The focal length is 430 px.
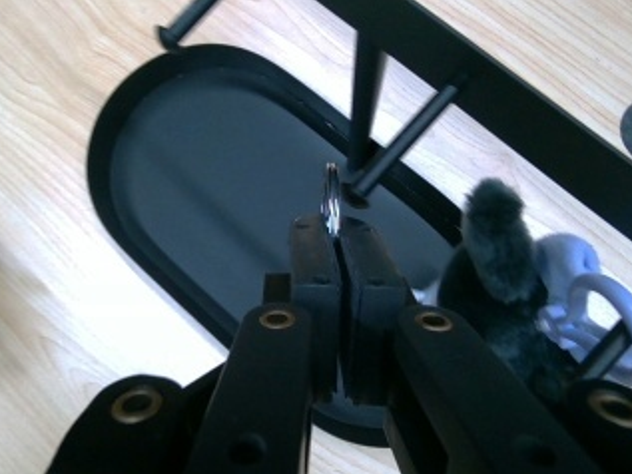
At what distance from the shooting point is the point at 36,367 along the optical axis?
28.7cm

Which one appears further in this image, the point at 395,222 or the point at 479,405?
the point at 395,222

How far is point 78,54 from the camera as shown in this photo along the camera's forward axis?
0.31 m

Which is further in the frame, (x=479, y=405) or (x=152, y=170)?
(x=152, y=170)

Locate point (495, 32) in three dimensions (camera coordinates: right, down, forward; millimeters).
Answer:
(123, -140, 302)

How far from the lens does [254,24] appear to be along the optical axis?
0.31 meters

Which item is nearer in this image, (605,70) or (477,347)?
(477,347)

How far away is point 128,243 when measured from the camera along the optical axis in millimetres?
290

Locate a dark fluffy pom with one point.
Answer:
(497, 257)

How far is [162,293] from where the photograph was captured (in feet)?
0.95

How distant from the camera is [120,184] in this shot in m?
0.30

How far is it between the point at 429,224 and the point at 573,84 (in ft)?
0.44

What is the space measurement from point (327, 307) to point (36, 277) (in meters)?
0.29

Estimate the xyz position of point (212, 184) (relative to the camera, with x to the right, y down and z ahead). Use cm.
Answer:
(-7.1, -3.6, 29.5)

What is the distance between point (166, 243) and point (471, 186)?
208 mm

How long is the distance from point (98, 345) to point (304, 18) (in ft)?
0.88

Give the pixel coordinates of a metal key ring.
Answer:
[331,202]

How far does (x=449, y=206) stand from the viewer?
10.96 inches

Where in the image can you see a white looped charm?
[601,305]

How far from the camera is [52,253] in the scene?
0.971ft
